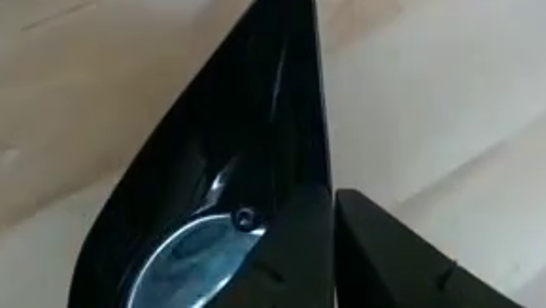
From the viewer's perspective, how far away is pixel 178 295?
0.129 metres

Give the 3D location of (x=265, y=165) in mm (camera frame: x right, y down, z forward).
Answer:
(-2, 2, 126)

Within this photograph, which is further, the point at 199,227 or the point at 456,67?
the point at 456,67

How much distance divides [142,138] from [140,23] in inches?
1.00

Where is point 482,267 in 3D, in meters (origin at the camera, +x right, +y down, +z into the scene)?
(0.063, 0.034, 0.184)

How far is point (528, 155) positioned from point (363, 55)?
0.064 meters

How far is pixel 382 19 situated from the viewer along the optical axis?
14.4cm

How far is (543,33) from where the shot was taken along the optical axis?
162mm

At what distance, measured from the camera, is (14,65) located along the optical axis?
11.9 cm

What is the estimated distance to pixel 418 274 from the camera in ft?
0.241

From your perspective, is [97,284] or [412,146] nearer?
[97,284]

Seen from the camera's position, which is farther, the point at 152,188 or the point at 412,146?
the point at 412,146

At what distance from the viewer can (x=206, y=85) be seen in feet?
0.410

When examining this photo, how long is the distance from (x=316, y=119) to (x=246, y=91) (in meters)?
0.015

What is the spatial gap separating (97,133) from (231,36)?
0.035 metres

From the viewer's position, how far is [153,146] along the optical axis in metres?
0.127

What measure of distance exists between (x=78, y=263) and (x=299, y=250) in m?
0.069

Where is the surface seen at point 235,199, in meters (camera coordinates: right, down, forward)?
(-0.008, 0.009, 0.127)

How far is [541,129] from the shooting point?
17.4 cm

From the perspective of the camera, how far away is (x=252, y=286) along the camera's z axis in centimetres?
7.0
